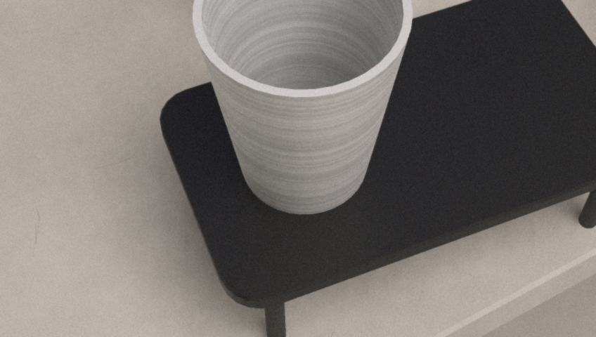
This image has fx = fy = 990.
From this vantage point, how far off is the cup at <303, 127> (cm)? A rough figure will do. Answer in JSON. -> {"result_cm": 33}
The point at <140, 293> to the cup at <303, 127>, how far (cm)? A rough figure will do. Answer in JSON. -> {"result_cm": 15}
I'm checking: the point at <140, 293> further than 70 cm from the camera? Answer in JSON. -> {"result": false}
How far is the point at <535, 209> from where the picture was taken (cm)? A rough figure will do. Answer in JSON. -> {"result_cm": 40}
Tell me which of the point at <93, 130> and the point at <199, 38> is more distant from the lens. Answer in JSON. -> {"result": "point at <93, 130>"}
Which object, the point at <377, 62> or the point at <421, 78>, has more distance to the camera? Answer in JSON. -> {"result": "point at <421, 78>"}
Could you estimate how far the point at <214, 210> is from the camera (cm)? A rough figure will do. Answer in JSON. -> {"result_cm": 40}
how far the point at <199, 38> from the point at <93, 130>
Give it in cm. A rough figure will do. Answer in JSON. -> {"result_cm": 18}
